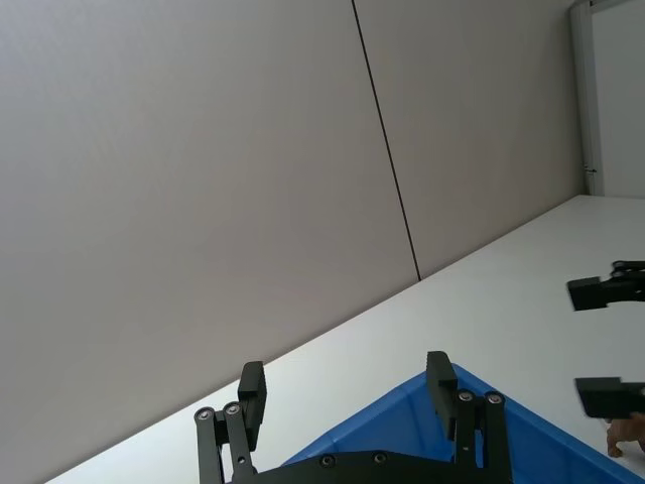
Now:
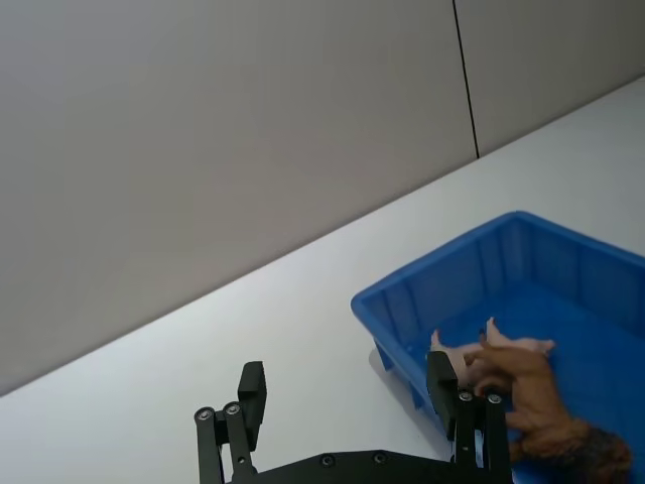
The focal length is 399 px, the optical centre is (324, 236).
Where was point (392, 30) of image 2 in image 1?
[331, 168]
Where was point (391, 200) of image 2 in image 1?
[335, 324]
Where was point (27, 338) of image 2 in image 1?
out of view
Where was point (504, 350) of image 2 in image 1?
out of view
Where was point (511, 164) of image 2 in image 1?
[450, 290]
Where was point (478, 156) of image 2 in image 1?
[419, 278]
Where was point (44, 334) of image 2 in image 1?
out of view
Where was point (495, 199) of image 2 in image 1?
[434, 329]
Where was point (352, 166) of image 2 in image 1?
[294, 294]
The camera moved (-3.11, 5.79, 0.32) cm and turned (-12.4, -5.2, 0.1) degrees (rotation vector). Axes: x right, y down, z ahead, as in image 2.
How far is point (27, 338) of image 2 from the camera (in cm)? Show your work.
In image 1: out of view, so can't triangulate
Depth by eye ≈ 47.5 cm
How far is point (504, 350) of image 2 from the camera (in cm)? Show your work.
In image 1: out of view, so can't triangulate
Depth by eye ≈ 26.3 cm
